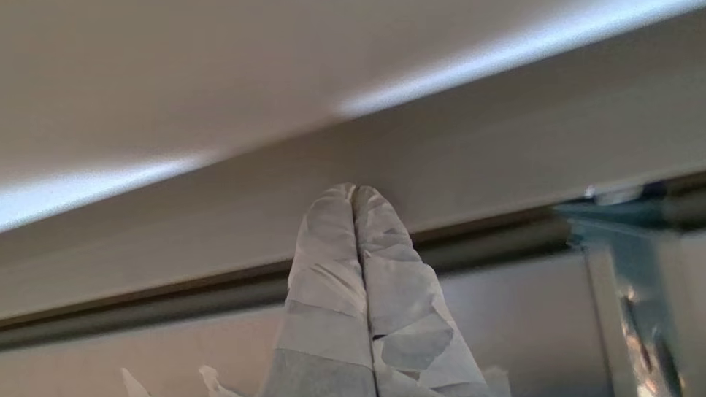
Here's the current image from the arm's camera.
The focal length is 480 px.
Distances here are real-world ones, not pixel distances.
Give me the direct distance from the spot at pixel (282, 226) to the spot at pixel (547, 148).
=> About 9.1 cm.
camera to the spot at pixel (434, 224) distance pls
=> Estimated at 16.0 cm.
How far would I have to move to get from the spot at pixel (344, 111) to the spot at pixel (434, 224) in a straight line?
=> Straight line: 4.8 cm.
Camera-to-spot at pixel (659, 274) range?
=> Close to 14.5 cm.
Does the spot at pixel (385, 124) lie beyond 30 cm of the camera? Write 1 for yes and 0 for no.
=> 0
